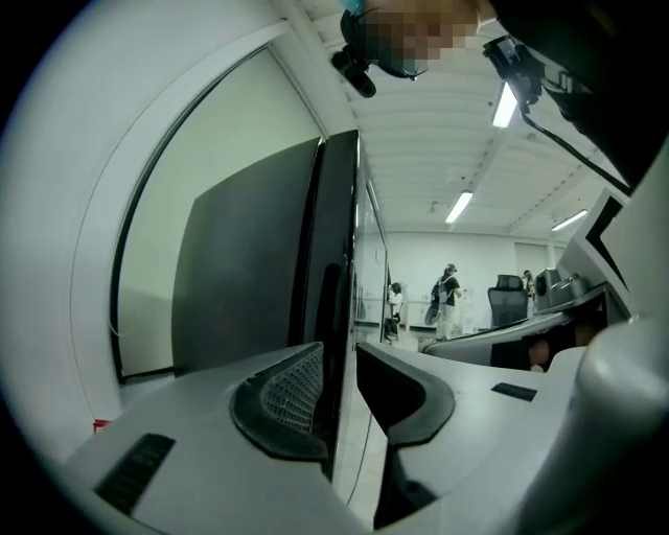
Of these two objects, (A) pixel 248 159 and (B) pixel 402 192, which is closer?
(A) pixel 248 159

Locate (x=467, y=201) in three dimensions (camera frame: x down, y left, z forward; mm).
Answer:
(-1473, -2921, 2778)

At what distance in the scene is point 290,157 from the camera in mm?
154

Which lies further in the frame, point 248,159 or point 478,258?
point 478,258

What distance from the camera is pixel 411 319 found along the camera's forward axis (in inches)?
145.29

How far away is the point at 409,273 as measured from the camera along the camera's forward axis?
156.93 inches

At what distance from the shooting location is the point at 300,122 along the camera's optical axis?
117.9 cm

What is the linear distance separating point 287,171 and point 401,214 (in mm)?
4453

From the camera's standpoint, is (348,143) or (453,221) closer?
(348,143)

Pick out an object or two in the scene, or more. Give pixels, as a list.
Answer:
- dark side panel [246,262]

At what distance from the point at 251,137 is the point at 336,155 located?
107.4cm

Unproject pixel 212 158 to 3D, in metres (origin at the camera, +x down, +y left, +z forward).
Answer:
(-0.538, 0.613, 0.567)

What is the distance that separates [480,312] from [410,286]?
6.751 feet

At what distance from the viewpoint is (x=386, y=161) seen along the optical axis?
2.351 meters

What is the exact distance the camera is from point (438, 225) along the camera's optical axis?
3.903 metres

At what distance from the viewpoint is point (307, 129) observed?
4.295ft

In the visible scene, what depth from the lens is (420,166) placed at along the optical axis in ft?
7.526

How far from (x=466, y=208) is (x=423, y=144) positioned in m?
2.269
